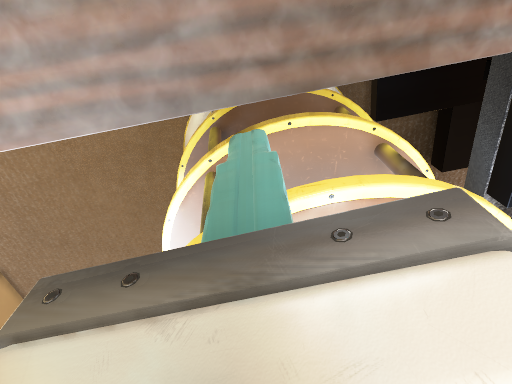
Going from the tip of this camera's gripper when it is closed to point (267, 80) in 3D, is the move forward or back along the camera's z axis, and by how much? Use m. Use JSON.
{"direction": "forward", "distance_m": 0.205}

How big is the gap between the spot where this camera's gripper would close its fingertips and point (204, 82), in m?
0.24

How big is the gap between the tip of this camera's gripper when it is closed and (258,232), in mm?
113

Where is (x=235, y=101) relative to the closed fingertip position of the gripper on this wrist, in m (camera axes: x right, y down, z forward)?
(-0.024, -0.092, 0.215)

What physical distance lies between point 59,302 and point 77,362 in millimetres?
22

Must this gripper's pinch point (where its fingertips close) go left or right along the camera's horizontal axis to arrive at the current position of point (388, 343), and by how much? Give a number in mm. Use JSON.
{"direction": "right", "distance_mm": 22}

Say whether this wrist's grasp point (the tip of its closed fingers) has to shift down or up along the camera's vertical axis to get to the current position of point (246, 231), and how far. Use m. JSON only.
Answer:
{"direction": "down", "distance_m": 0.037}

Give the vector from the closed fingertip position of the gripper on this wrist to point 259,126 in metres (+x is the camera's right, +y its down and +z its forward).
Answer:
(0.008, -0.082, 0.322)

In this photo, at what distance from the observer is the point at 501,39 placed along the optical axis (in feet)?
1.28

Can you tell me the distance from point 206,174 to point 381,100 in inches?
31.38

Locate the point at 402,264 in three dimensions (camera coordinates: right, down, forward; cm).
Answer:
(2.8, 1.4, 5.9)

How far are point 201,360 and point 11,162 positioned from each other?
146.5 centimetres

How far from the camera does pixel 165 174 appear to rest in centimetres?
126.8

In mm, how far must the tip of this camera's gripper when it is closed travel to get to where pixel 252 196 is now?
74

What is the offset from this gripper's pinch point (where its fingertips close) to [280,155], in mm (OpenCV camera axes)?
(44, -38, 346)

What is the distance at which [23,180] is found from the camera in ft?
4.01

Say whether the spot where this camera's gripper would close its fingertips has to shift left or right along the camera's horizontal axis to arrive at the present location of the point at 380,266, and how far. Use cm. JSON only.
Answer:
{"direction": "right", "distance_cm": 2.6}

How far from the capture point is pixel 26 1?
32.4cm

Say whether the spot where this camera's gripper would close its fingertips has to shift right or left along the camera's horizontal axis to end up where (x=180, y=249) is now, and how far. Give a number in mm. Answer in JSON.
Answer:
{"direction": "left", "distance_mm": 17}

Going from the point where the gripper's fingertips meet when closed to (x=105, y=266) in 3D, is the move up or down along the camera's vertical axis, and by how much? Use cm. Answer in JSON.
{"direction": "down", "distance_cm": 4.4}
